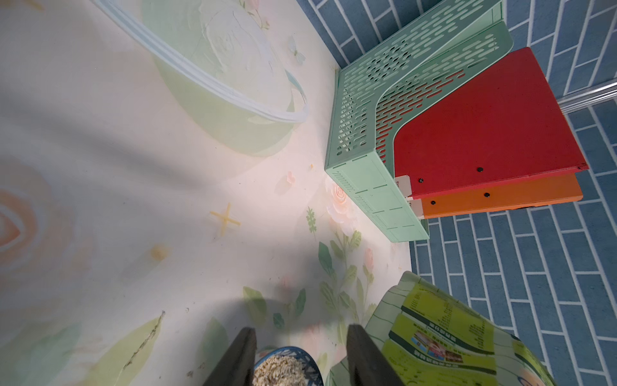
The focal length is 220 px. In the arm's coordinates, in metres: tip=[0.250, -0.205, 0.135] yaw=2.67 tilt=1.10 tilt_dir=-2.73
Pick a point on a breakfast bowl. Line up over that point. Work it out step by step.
Breakfast bowl: pixel (299, 353)
Going straight down, the gripper lands at: (177, 306)
Error right in the image ≈ 0.085 m
Error up in the image ≈ -0.039 m
Image right, in the arm's axes = (cos(yaw), sin(yaw)) = (cos(2.67), sin(2.67)) = (-0.891, 0.454)
Image up, in the arm's axes = (-sin(yaw), cos(yaw)) = (-0.454, -0.891)
Move = error right * image right + error up * image up = 0.085 * (-0.891, 0.454) + (-0.039) * (-0.454, -0.891) = (-0.058, 0.073) m
Goal = tip + move = (0.250, -0.205) + (-0.058, 0.073) = (0.192, -0.132) m
Distance to move = sqrt((-0.058)^2 + 0.073^2) = 0.093 m
Lined up to begin with (within 0.02 m)? 0.093 >= 0.02, so no
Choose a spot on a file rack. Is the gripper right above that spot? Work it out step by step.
File rack: pixel (361, 187)
Going straight down, the gripper lands at: (177, 306)
Error right in the image ≈ 0.274 m
Error up in the image ≈ 0.167 m
Image right, in the arm's axes = (cos(yaw), sin(yaw)) = (cos(2.67), sin(2.67)) = (-0.891, 0.454)
Image up, in the arm's axes = (-sin(yaw), cos(yaw)) = (-0.454, -0.891)
Move = error right * image right + error up * image up = 0.274 * (-0.891, 0.454) + 0.167 * (-0.454, -0.891) = (-0.320, -0.024) m
Goal = tip + move = (0.250, -0.205) + (-0.320, -0.024) = (-0.070, -0.229) m
Distance to move = sqrt((-0.320)^2 + (-0.024)^2) = 0.321 m
Lined up (within 0.02 m)? 0.321 >= 0.02, so no
